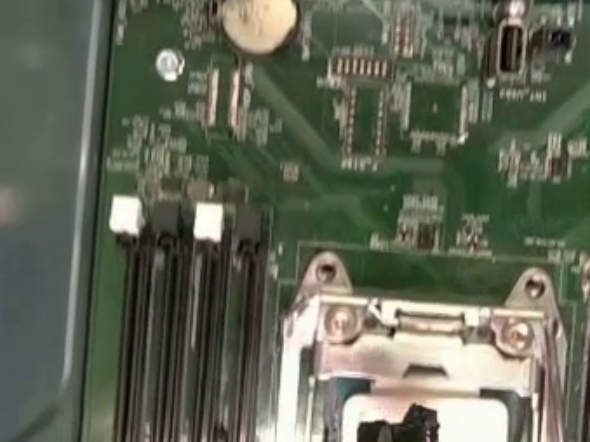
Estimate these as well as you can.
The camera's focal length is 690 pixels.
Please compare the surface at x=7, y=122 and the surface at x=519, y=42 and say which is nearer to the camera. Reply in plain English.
Measured from the camera, the closer of the surface at x=7, y=122 and the surface at x=519, y=42 is the surface at x=7, y=122.
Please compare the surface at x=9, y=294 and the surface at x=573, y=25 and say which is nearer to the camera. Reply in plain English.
Measured from the camera, the closer of the surface at x=9, y=294 and the surface at x=573, y=25 is the surface at x=9, y=294.
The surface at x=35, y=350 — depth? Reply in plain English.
From the lens, the surface at x=35, y=350 is about 6.7 inches away.
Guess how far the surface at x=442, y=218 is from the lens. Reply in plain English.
The surface at x=442, y=218 has a depth from the camera of 7.3 inches.
